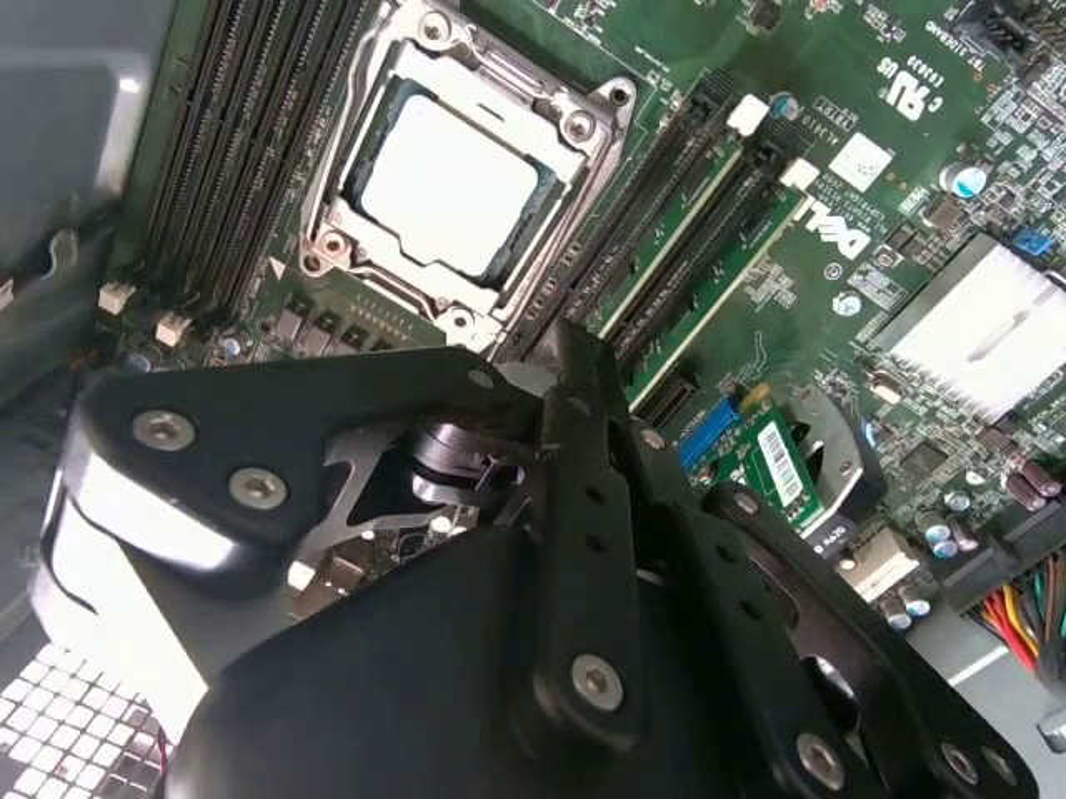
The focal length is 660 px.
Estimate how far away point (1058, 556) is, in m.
0.21
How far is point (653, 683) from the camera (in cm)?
7.6
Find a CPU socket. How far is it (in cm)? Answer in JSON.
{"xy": [468, 162], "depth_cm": 18.8}
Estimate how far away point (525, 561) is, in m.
0.09
